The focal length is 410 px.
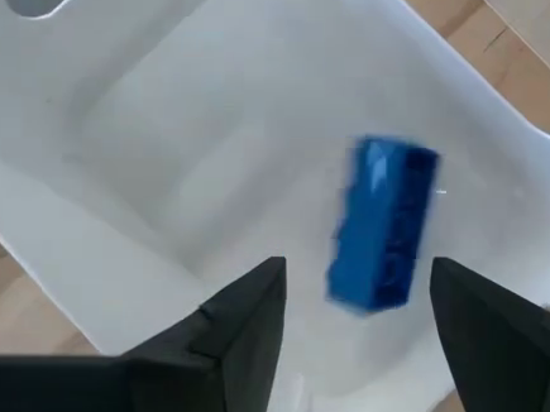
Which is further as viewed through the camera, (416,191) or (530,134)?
(416,191)

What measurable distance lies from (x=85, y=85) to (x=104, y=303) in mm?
111

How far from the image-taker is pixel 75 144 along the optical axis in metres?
0.197

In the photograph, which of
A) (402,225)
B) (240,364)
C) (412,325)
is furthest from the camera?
(412,325)

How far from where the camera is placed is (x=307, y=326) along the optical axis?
7.15 inches

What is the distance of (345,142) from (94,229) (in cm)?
10.9

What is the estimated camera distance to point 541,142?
123 mm

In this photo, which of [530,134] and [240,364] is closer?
[240,364]

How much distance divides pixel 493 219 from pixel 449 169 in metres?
0.030

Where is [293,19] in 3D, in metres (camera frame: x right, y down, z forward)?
(0.009, -0.087, 0.191)

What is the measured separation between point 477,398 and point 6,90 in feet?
0.593

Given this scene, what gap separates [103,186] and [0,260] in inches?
2.40

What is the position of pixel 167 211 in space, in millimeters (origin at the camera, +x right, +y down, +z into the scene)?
(-48, 3, 194)

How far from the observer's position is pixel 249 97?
19.3 centimetres

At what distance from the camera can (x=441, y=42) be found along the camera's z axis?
128mm

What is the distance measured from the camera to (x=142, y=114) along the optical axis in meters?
0.198

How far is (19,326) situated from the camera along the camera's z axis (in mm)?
203

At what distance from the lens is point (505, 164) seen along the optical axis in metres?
0.153

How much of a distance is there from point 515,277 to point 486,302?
0.388 feet

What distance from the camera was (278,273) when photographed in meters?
0.096

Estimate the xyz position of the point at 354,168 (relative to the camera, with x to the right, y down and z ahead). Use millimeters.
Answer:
(36, -17, 179)

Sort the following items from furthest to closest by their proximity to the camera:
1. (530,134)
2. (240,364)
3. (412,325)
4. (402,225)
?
1. (412,325)
2. (402,225)
3. (530,134)
4. (240,364)

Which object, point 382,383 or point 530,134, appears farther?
point 382,383
